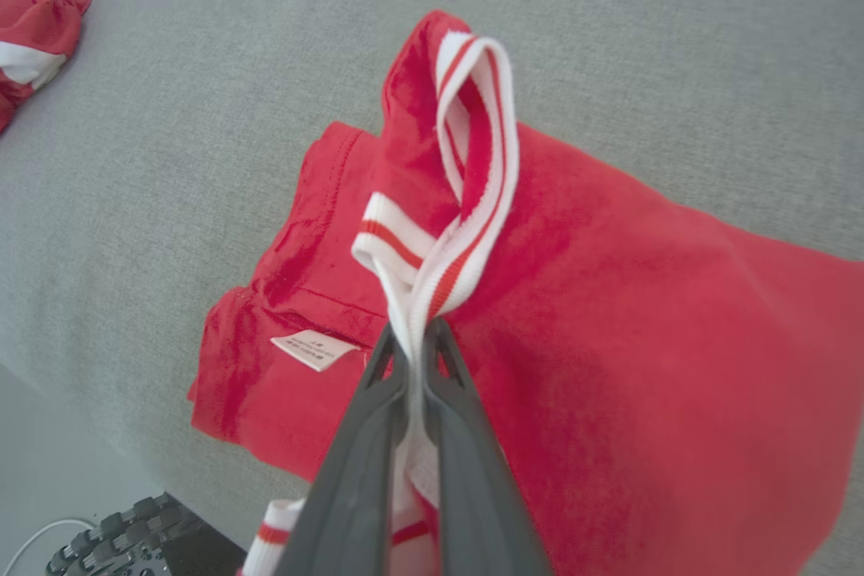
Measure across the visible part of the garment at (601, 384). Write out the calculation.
True size ≈ 25.8 cm
Opposite edges: (294, 204), (833, 520)
Size in pixels = sqrt((833 - 294)^2 + (520 - 204)^2) = 625 px
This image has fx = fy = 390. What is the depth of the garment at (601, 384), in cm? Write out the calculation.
Distance = focal length * true size / size in pixels = 390 * 25.8 / 625 = 16.1 cm
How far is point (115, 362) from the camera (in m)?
0.24
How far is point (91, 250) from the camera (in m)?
0.26
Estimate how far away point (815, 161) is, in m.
0.15
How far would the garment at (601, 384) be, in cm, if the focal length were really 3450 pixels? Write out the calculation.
Distance = focal length * true size / size in pixels = 3450 * 25.8 / 625 = 142.4 cm
